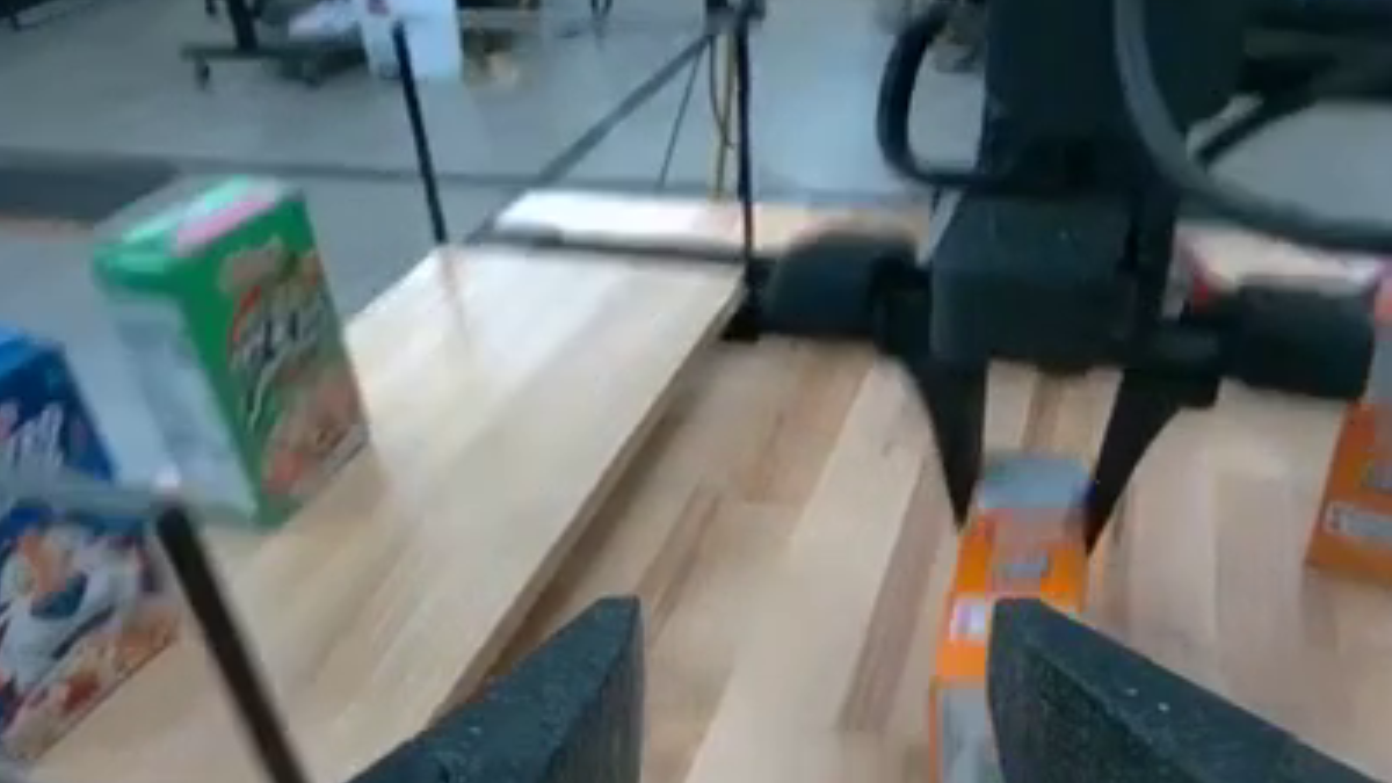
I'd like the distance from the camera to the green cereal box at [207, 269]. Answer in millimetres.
406 millimetres.

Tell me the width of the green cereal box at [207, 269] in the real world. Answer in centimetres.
7.8 centimetres.

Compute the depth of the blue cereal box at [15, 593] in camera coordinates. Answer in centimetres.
34.8 centimetres.

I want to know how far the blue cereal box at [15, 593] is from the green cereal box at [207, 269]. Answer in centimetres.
12.9 centimetres.

